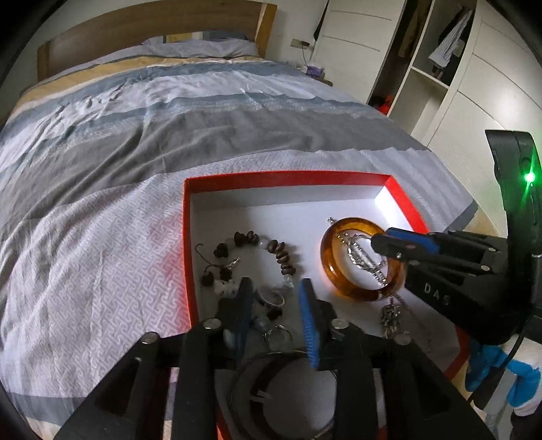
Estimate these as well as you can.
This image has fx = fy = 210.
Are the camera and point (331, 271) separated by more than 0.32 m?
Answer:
no
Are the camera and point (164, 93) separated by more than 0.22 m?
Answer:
yes
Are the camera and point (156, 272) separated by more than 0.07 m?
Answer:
yes
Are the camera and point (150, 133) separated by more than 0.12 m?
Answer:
yes
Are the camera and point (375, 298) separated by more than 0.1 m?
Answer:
yes
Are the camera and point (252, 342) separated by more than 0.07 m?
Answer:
yes
